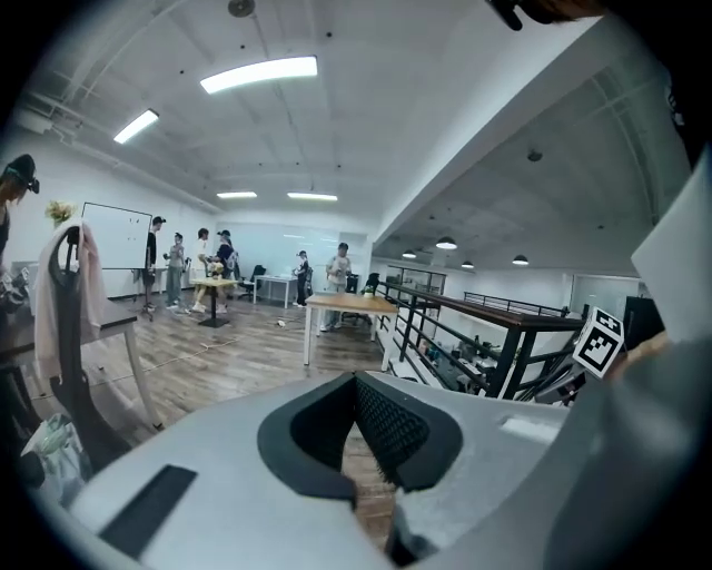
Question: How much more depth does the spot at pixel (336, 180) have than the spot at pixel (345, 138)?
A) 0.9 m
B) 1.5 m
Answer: B) 1.5 m

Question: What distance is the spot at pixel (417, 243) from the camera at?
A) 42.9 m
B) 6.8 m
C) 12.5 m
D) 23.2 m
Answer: B) 6.8 m

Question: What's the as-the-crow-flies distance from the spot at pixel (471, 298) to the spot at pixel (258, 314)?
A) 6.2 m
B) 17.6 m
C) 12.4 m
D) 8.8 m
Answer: D) 8.8 m

